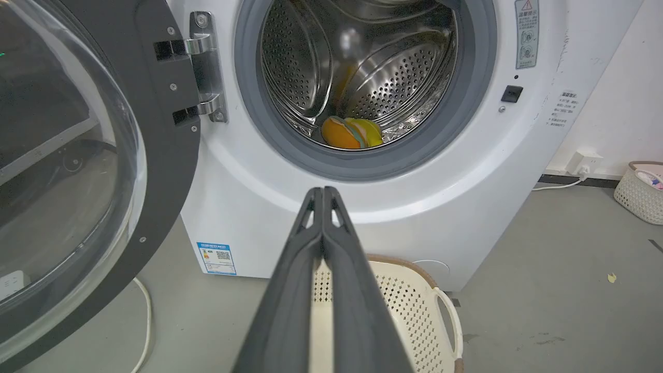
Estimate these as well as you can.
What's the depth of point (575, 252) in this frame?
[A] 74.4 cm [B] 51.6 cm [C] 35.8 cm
[A]
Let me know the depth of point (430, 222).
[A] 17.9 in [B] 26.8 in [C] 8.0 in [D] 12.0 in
[A]
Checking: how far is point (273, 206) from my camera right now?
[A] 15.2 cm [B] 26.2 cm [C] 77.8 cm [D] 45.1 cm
[D]
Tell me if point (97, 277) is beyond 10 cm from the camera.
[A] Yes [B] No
[A]
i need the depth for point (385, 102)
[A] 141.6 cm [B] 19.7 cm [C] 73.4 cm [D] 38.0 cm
[C]
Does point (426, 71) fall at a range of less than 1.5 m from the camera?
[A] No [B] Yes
[B]
